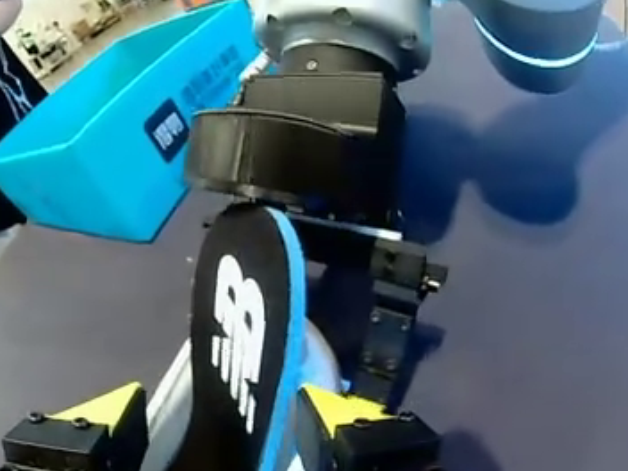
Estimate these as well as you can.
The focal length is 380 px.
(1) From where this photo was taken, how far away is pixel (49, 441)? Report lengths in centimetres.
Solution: 5.8 centimetres
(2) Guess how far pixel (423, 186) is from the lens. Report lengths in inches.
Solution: 12.9 inches
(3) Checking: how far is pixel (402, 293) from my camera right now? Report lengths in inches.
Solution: 6.3 inches
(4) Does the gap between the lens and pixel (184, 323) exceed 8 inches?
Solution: yes
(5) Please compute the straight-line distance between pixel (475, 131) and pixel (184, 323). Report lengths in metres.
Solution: 0.338 metres
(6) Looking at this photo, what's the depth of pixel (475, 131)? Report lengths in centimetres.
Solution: 36.0 centimetres
